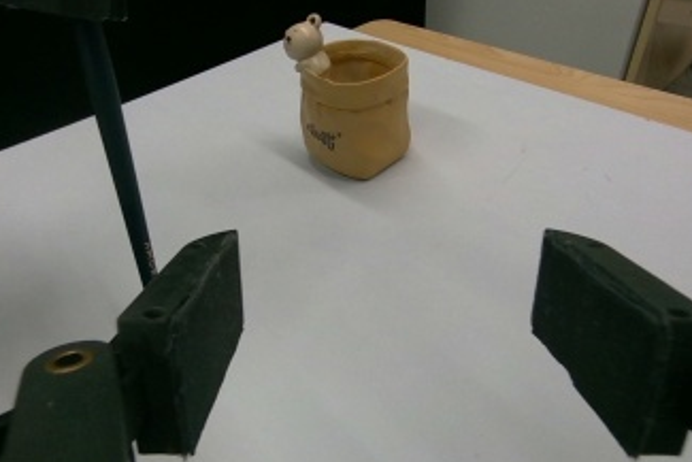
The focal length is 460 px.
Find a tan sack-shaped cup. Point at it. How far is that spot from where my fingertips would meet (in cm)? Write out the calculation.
Where the fingertips would meet: pixel (384, 267), depth ≈ 11.2 cm
Tan sack-shaped cup: pixel (354, 116), depth ≈ 30.4 cm
Ahead = object depth - fingertip depth = 30.4 - 11.2 = 19.2 cm
Right of the fingertips ≈ -0.4 cm
Down from the fingertips ≈ -8.5 cm
Straight-line distance = sqrt(ahead^2 + right^2 + down^2) = sqrt(19.2^2 + (-0.4)^2 + (-8.5)^2) = 21.0 cm
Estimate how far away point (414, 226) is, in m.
0.297
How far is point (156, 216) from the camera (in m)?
0.331
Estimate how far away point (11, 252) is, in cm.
31.6
